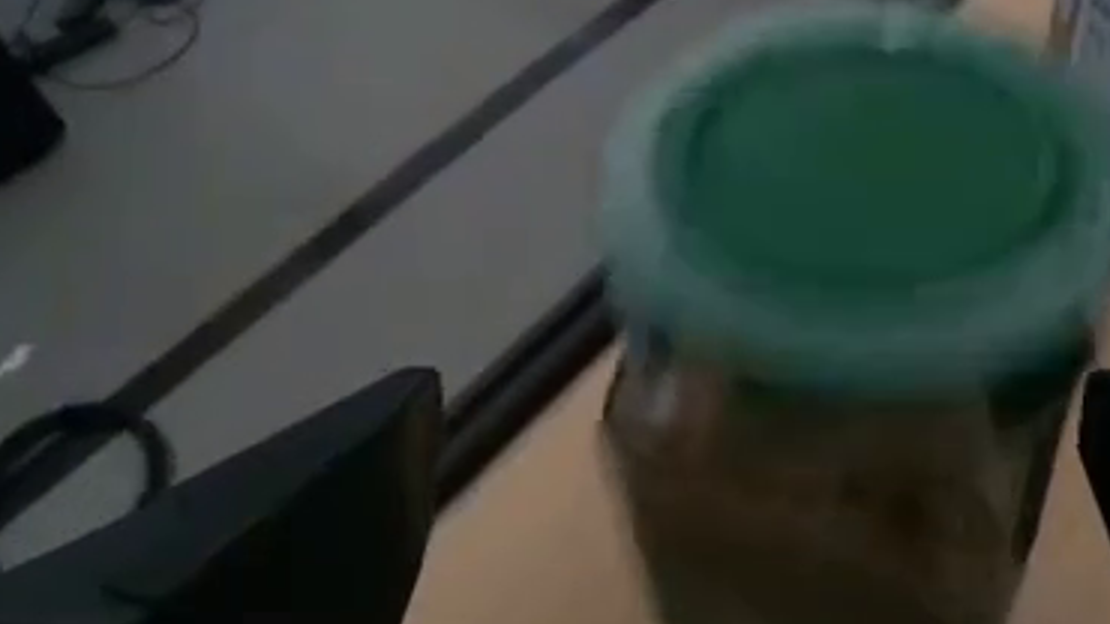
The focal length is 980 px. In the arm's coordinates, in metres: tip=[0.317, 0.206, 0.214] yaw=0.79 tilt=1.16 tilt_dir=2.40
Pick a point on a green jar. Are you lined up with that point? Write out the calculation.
Green jar: at (871, 349)
Spot straight below the gripper: (771, 417)
Error right in the picture ~ 0.007 m
Error up in the picture ~ -0.018 m, after correcting for the viewing angle (in raw pixels, the point is above the landing spot)
Picture right, in the arm's axes = (cos(yaw), sin(yaw)) = (cos(0.79), sin(0.79)) = (0.704, 0.710)
Picture up, in the arm's axes = (-sin(yaw), cos(yaw)) = (-0.710, 0.704)
Move = error right * picture right + error up * picture up = 0.007 * (0.704, 0.710) + (-0.018) * (-0.710, 0.704) = (0.018, -0.008) m
New position = tip + move = (0.317, 0.206) + (0.018, -0.008) = (0.335, 0.198) m
Distance to move = sqrt(0.018**2 + (-0.008)**2) = 0.01970 m
Lined up (within 0.02 m)? 0.01970 < 0.02, so yes
